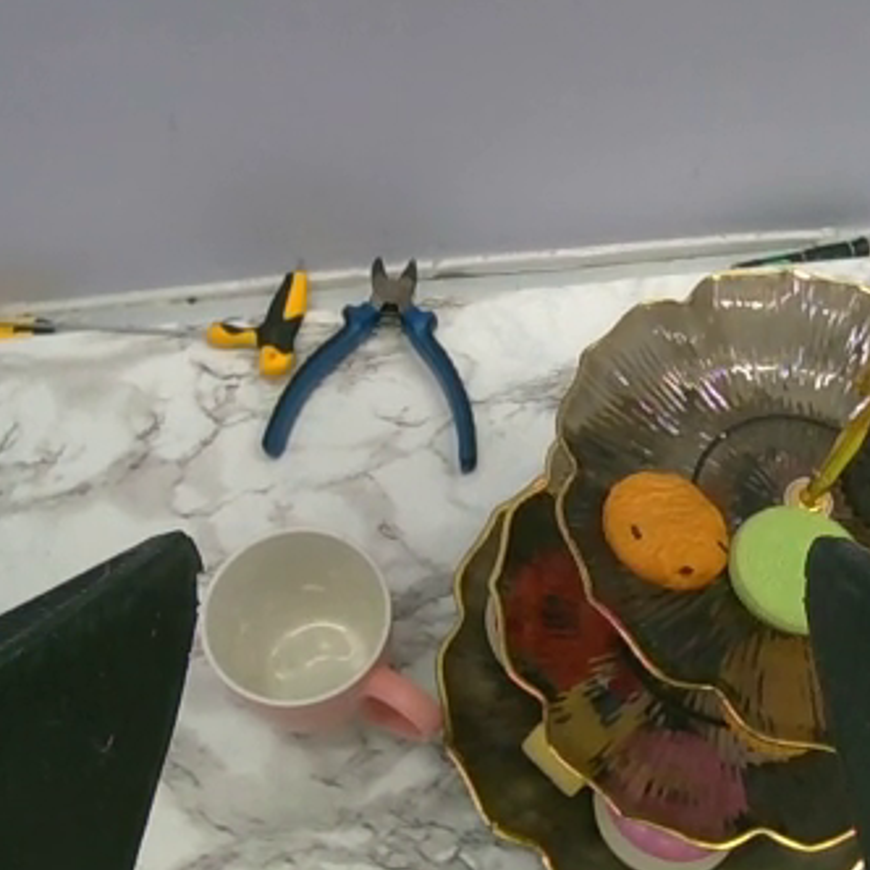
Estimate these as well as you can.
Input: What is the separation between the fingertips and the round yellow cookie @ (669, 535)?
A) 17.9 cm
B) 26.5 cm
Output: A
